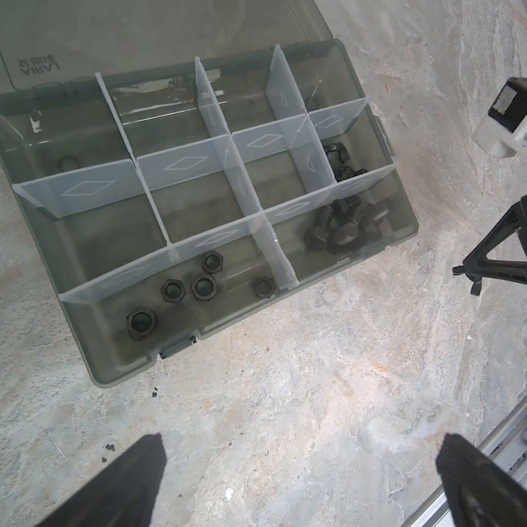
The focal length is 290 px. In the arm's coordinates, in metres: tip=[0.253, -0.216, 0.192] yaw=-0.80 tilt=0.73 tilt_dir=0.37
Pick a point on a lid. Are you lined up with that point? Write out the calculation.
Lid: pixel (27, 45)
Spot straight below the gripper: (237, 375)
Offset right in the image ≈ -0.183 m
Offset up in the image ≈ 0.255 m
Image right, in the arm's axes = (cos(yaw), sin(yaw)) = (cos(-0.80), sin(-0.80)) = (0.697, -0.717)
Image up, in the arm's axes = (-sin(yaw), cos(yaw)) = (0.717, 0.697)
Move = offset right * image right + offset up * image up = -0.183 * (0.697, -0.717) + 0.255 * (0.717, 0.697) = (0.055, 0.309) m
Target = tip + move = (0.253, -0.216) + (0.055, 0.309) = (0.308, 0.093) m
Length of the move = sqrt(0.055^2 + 0.309^2) = 0.314 m
Lined up (within 0.02 m)? 0.314 >= 0.02, so no
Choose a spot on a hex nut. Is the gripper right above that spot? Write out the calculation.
Hex nut: pixel (212, 258)
Spot straight below the gripper: (237, 375)
Offset right in the image ≈ -0.027 m
Offset up in the image ≈ 0.096 m
Image right, in the arm's axes = (cos(yaw), sin(yaw)) = (cos(-0.80), sin(-0.80)) = (0.697, -0.717)
Image up, in the arm's axes = (-sin(yaw), cos(yaw)) = (0.717, 0.697)
Move = offset right * image right + offset up * image up = -0.027 * (0.697, -0.717) + 0.096 * (0.717, 0.697) = (0.050, 0.086) m
Target = tip + move = (0.253, -0.216) + (0.050, 0.086) = (0.303, -0.130) m
Length of the move = sqrt(0.050^2 + 0.086^2) = 0.099 m
Lined up (within 0.02 m)? 0.099 >= 0.02, so no
